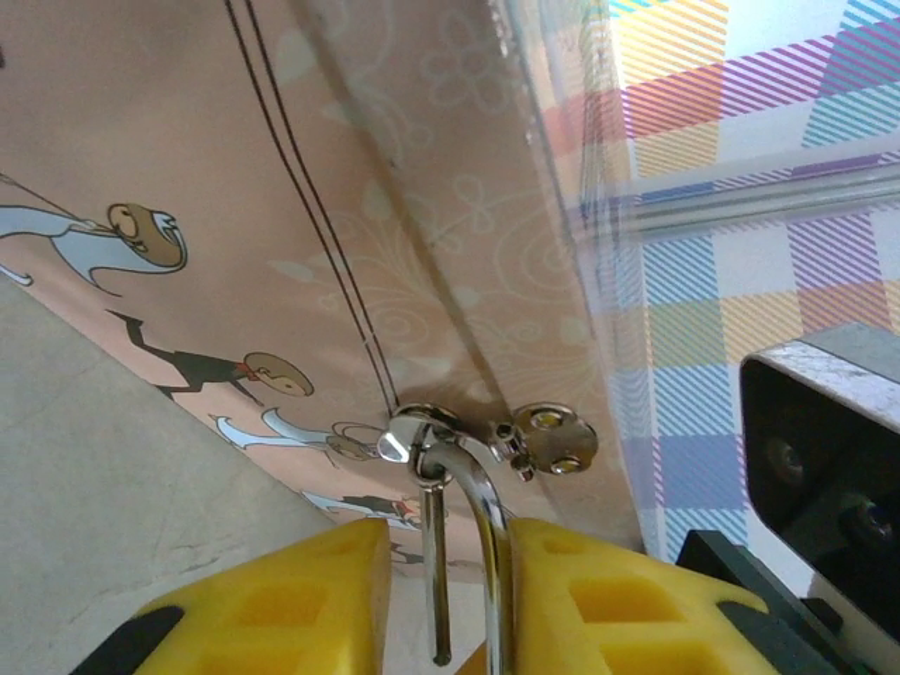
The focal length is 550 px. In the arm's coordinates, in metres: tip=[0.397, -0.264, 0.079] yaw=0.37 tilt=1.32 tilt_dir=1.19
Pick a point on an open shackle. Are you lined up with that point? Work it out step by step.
Open shackle: pixel (487, 521)
Where the gripper would land if it went straight down: (423, 548)
Gap right in the image ≈ -0.008 m (as if seen from straight overhead; perspective puts the point's pixel right of the landing spot)
Gap up in the image ≈ 0.004 m
Image right, in the arm's axes = (cos(yaw), sin(yaw)) = (cos(0.37), sin(0.37)) = (0.932, 0.362)
Image up, in the arm's axes = (-sin(yaw), cos(yaw)) = (-0.362, 0.932)
Move = gap right × image right + gap up × image up = -0.008 × (0.932, 0.362) + 0.004 × (-0.362, 0.932) = (-0.009, 0.001) m
New position = tip + move = (0.397, -0.264) + (-0.009, 0.001) = (0.388, -0.263) m
Distance to move = √((-0.009)² + 0.001²) = 0.009 m
Lined up (within 0.02 m)? 0.009 < 0.02, so yes
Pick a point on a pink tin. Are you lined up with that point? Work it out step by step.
Pink tin: pixel (210, 141)
Where the gripper would land if it went straight down: (423, 548)
Gap right in the image ≈ -0.059 m
Gap up in the image ≈ 0.040 m
Image right, in the arm's axes = (cos(yaw), sin(yaw)) = (cos(0.37), sin(0.37)) = (0.932, 0.362)
Image up, in the arm's axes = (-sin(yaw), cos(yaw)) = (-0.362, 0.932)
Move = gap right × image right + gap up × image up = -0.059 × (0.932, 0.362) + 0.040 × (-0.362, 0.932) = (-0.069, 0.016) m
New position = tip + move = (0.397, -0.264) + (-0.069, 0.016) = (0.328, -0.248) m
Distance to move = √((-0.069)² + 0.016²) = 0.071 m
Lined up (within 0.02 m)? 0.071 ≥ 0.02, so no
